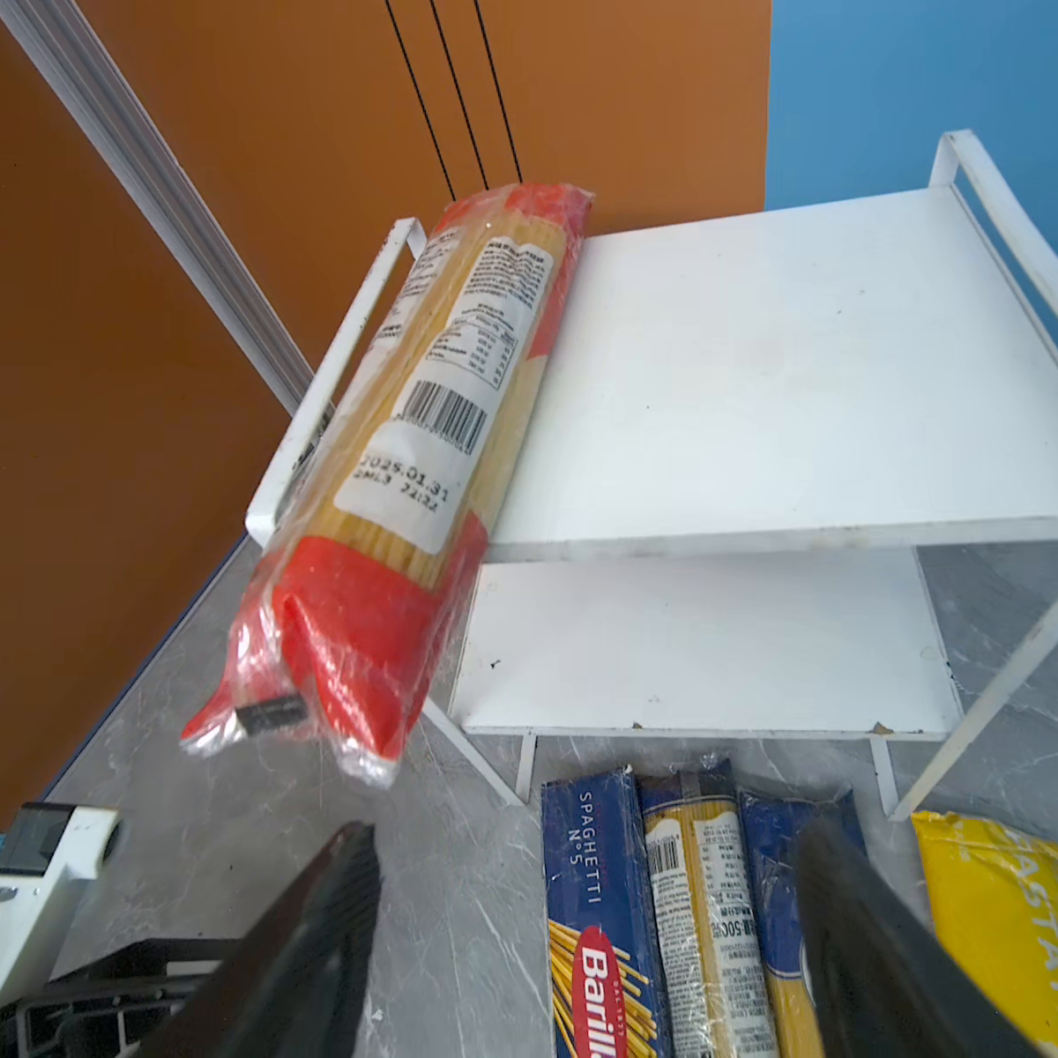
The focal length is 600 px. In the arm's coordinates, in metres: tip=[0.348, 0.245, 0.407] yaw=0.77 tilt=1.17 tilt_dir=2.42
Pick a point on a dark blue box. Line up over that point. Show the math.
Dark blue box: pixel (598, 917)
Where the gripper would land: (703, 992)
Error right in the image ≈ -0.066 m
Error up in the image ≈ 0.039 m
Image right, in the arm's axes = (cos(yaw), sin(yaw)) = (cos(0.77), sin(0.77)) = (0.718, 0.696)
Image up, in the arm's axes = (-sin(yaw), cos(yaw)) = (-0.696, 0.718)
Move = error right × image right + error up × image up = -0.066 × (0.718, 0.696) + 0.039 × (-0.696, 0.718) = (-0.075, -0.018) m
Target = tip + move = (0.348, 0.245) + (-0.075, -0.018) = (0.273, 0.227) m
Length of the move = √((-0.075)² + (-0.018)²) = 0.077 m
Lined up to begin with (within 0.02 m)? 0.077 ≥ 0.02, so no
